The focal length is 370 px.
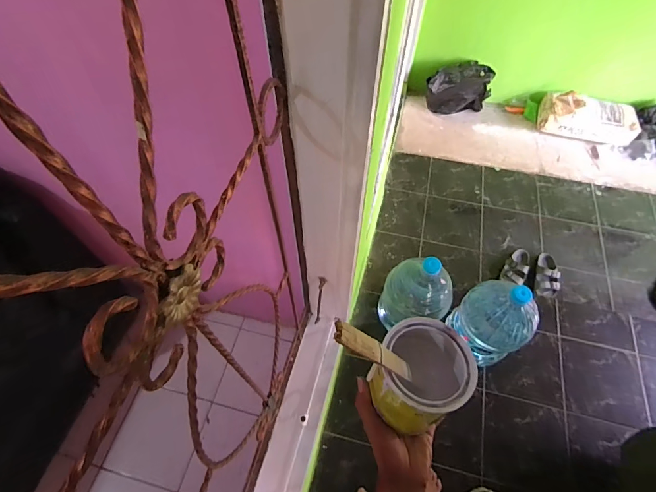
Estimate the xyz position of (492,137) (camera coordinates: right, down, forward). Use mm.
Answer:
(1048, -694, 2377)

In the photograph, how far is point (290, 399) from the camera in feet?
3.415

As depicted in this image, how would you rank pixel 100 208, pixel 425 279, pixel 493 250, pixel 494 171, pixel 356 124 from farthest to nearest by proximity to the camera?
pixel 494 171, pixel 493 250, pixel 425 279, pixel 356 124, pixel 100 208

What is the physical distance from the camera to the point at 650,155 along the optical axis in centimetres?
214.2

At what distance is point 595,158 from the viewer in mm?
2227

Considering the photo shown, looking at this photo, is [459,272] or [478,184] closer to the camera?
[459,272]

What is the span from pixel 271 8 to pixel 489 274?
1.750 m

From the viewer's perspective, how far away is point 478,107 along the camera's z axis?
2364 millimetres

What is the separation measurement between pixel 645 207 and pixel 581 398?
1.195m

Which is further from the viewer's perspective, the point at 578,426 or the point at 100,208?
the point at 578,426

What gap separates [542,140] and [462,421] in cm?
179.5

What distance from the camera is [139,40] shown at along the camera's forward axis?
0.711ft

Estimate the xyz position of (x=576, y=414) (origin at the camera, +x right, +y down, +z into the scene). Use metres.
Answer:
(0.930, 0.632, 1.405)

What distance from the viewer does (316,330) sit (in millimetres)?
1123

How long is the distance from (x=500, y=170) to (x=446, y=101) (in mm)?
556

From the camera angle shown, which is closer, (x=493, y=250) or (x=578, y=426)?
(x=578, y=426)

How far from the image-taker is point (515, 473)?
4.231 feet

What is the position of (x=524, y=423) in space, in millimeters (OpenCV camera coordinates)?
(757, 687, 1442)

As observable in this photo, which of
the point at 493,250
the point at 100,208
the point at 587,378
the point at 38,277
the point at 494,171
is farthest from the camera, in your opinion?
the point at 494,171

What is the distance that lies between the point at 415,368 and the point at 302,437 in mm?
658

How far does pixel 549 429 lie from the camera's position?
1413mm

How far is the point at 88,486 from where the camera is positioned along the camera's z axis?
1289 millimetres

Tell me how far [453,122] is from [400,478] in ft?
7.793
